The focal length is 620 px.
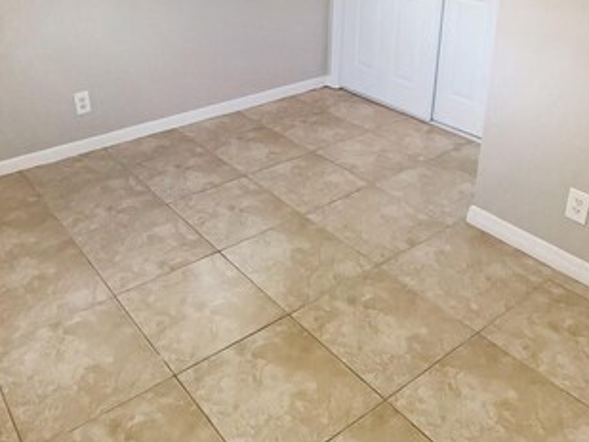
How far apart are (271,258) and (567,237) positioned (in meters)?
1.20

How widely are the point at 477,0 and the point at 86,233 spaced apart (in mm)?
2469

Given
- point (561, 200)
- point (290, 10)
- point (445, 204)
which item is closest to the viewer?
point (561, 200)

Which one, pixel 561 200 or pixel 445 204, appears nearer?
pixel 561 200

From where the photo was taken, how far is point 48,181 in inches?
127

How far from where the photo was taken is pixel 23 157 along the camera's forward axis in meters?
3.33

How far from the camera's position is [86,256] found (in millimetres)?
2659

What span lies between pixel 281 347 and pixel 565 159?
132 centimetres

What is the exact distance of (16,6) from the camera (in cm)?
298

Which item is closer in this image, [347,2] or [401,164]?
[401,164]

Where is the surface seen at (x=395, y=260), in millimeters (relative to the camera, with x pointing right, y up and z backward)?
(424, -159, -2678)

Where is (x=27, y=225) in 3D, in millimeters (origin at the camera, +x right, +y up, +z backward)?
(-1270, -19, -2860)

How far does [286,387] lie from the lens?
6.72ft

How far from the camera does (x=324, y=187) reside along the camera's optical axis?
323 cm

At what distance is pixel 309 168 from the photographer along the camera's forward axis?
341 cm

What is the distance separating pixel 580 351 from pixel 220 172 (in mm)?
1928

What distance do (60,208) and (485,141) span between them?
80.2 inches

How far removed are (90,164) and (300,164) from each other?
3.90 feet

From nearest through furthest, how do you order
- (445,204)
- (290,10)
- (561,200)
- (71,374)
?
1. (71,374)
2. (561,200)
3. (445,204)
4. (290,10)

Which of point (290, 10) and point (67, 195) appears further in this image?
point (290, 10)

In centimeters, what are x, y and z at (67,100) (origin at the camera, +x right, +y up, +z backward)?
(-128, 69, -336)

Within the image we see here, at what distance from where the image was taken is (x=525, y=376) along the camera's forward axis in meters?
2.11

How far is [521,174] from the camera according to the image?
8.68ft
